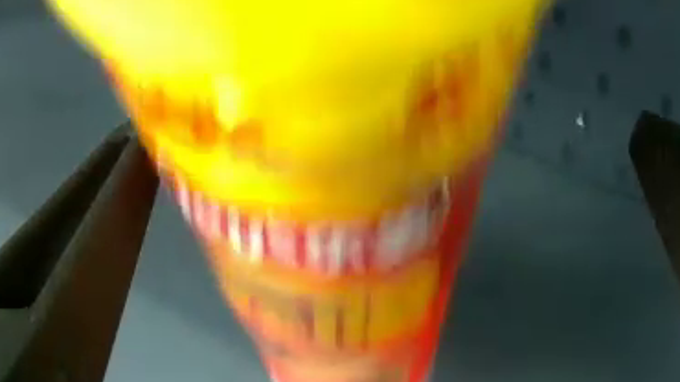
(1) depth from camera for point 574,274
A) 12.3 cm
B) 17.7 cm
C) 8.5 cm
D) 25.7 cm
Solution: D
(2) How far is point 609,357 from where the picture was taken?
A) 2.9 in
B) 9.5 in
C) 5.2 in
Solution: B
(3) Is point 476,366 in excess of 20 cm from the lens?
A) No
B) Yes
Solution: B
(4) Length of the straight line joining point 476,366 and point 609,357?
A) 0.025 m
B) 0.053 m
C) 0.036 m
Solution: B
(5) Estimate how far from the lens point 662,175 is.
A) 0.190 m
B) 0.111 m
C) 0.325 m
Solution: B
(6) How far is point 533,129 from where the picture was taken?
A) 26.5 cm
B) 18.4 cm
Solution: A
